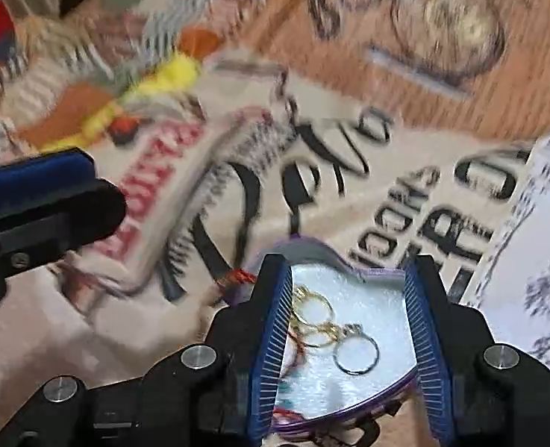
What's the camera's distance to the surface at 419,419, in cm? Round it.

Approx. 20 cm

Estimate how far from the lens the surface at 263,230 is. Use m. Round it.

Approx. 0.28 m

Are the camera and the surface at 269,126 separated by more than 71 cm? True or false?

False

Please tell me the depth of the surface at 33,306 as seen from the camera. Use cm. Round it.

Approx. 28 cm

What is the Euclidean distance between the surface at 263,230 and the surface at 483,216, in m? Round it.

Approx. 0.13 m

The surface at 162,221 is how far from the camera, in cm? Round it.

Approx. 29 cm

